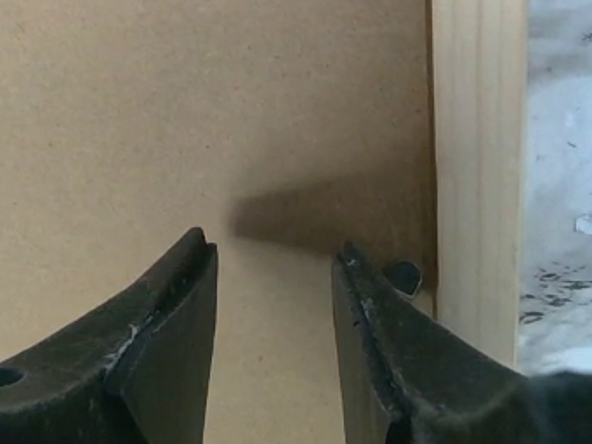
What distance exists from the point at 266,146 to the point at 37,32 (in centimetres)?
6.5

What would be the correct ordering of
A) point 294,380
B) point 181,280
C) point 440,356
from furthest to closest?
1. point 294,380
2. point 181,280
3. point 440,356

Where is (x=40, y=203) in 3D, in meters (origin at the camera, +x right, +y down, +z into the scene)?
(-0.070, -0.005, 0.188)

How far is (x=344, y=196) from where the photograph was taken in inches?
6.25

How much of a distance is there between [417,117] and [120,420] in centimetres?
9.2

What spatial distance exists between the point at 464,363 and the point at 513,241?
0.07m

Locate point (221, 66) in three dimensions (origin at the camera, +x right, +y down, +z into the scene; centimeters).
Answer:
(-1.7, -3.6, 15.5)

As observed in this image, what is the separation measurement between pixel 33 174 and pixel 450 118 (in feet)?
0.37

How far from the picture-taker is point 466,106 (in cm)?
13.5

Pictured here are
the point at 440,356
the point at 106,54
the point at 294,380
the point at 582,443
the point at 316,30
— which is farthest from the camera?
the point at 294,380

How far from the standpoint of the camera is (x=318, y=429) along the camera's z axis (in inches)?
7.61

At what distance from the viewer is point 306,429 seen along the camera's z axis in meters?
0.19

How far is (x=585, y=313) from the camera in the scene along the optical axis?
0.15 metres

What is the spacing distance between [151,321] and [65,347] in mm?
14

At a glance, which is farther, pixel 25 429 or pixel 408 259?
pixel 408 259

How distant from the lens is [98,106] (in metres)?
0.17

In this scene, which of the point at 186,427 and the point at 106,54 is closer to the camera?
the point at 186,427

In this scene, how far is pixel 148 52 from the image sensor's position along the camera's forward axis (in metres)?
0.16

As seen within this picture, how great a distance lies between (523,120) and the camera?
0.429ft

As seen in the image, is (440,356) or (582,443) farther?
(440,356)

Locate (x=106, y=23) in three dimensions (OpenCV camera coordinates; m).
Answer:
(-0.045, -0.047, 0.159)

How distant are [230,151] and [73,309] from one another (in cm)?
7.1

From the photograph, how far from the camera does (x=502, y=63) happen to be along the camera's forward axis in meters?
0.13
